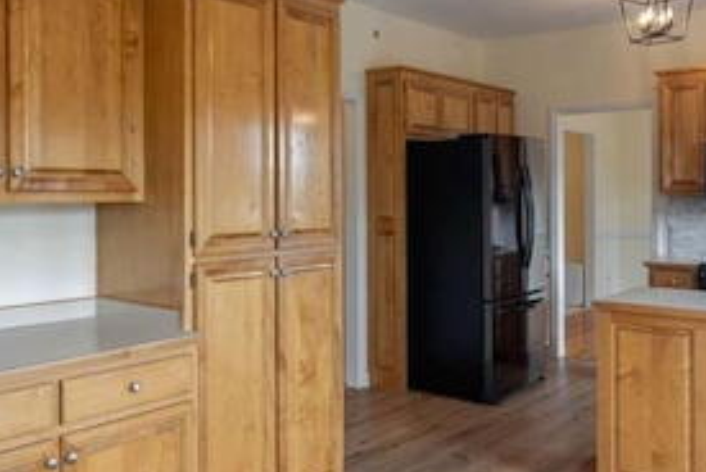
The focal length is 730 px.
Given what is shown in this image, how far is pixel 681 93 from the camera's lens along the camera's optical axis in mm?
5173

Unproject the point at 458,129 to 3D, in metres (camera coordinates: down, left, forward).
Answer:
(-0.80, -0.76, 5.46)

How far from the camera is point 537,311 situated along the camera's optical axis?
5.40 meters

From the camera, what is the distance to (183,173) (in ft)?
8.19

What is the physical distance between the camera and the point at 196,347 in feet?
8.31

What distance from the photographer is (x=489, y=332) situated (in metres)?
4.88

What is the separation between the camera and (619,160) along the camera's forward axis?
26.4 feet

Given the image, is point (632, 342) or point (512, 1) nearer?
point (632, 342)

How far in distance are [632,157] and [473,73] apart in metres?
2.68

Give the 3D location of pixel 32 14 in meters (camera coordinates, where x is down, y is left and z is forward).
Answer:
(-0.72, 1.04, 2.26)

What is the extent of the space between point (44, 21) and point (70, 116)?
320 millimetres

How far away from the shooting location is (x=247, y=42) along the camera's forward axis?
2.70 meters

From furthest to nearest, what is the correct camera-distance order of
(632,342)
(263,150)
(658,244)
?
(658,244) > (632,342) > (263,150)

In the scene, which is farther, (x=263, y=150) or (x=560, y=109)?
(x=560, y=109)

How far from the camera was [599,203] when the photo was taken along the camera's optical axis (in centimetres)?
794

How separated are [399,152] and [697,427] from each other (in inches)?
100

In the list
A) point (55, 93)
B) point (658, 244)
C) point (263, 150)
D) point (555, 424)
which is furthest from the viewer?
point (658, 244)

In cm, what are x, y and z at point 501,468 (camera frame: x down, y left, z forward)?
(115, -73, 381)

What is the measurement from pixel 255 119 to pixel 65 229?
835 millimetres

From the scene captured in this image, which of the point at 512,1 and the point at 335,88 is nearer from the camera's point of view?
the point at 335,88

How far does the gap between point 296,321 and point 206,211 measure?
65cm

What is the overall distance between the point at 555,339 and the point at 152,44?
4.67 meters

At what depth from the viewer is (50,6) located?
2312mm
